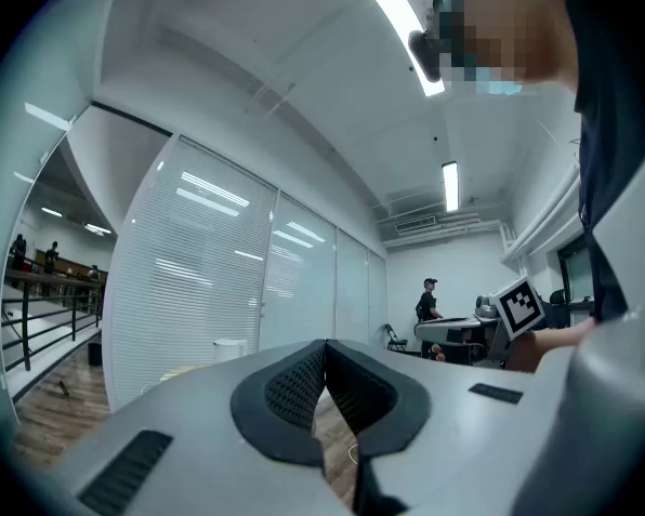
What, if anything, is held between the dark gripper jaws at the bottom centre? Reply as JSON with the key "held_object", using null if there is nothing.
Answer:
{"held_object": null}
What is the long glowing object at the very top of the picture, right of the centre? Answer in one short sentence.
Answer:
It is a ceiling light.
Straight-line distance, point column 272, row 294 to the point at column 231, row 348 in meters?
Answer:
roughly 0.77 metres
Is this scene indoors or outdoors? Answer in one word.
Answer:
Indoors
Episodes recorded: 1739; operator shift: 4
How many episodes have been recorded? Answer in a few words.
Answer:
1739 episodes
